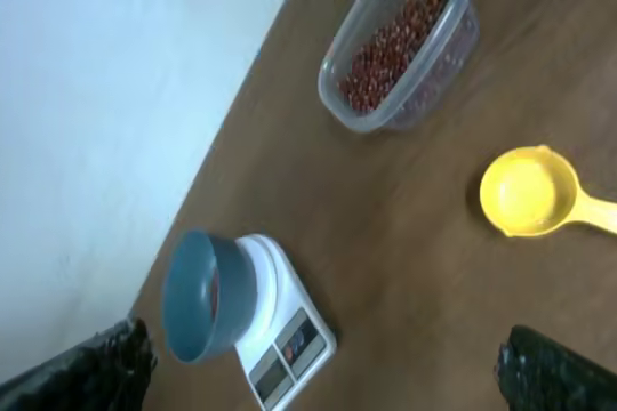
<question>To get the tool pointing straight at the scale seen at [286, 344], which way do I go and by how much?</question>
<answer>5.5 centimetres to the left, 26.5 centimetres down.</answer>
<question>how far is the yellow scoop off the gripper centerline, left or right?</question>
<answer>15.6 centimetres to the right.</answer>
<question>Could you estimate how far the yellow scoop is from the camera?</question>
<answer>28.3 centimetres.</answer>
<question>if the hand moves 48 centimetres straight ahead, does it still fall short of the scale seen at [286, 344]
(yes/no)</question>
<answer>No.</answer>
